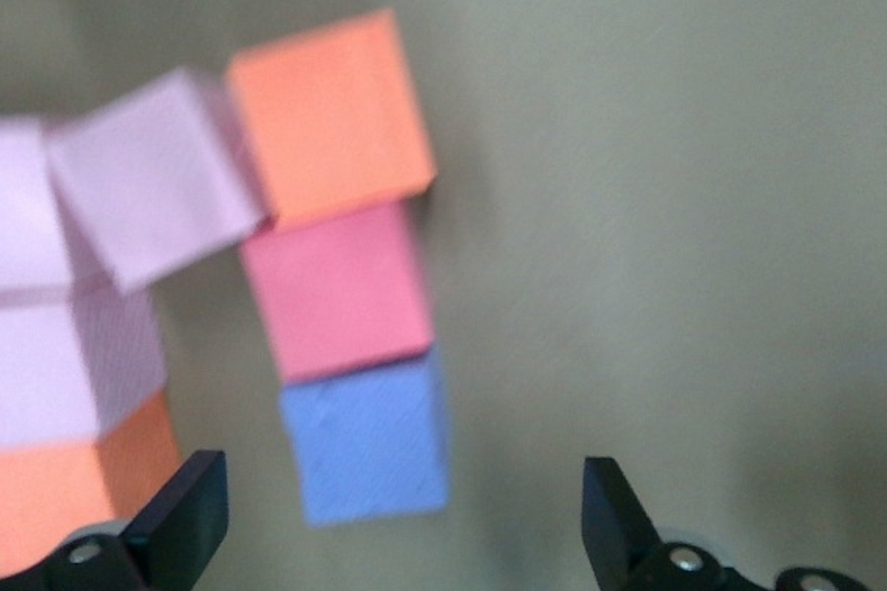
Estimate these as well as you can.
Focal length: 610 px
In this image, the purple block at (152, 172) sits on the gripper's left.
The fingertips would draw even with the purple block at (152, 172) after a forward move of 6.2 cm.
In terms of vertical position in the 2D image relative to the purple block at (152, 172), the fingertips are further down.
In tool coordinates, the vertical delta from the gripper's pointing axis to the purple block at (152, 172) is 8.8 cm up.
